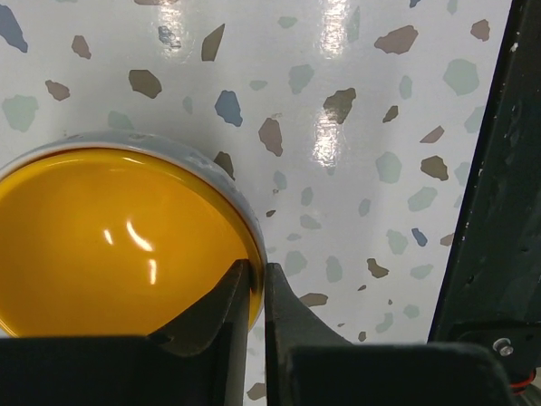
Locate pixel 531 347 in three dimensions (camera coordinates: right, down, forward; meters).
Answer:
(0.201, 0.111, 0.262)

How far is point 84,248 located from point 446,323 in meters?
0.241

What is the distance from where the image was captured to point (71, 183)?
0.142 m

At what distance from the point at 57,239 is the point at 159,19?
10.7 cm

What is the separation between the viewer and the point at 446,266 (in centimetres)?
23.2

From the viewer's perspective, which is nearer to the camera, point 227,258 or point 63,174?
point 63,174

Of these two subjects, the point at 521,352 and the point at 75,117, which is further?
the point at 521,352

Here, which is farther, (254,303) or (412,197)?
(412,197)

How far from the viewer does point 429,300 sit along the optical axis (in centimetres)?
24.4

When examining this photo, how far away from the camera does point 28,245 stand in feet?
0.471

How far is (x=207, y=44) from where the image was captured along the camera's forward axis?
0.168 meters

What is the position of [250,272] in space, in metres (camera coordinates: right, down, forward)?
(-0.007, 0.025, 0.127)

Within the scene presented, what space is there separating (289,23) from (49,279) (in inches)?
6.18

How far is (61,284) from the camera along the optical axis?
154 millimetres

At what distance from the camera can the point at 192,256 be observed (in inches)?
6.51

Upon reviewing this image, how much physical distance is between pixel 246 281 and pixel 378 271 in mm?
136

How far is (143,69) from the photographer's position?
0.171 metres

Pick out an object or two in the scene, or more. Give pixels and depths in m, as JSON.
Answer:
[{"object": "yellow bowl", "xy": [109, 244], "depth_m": 0.160}]
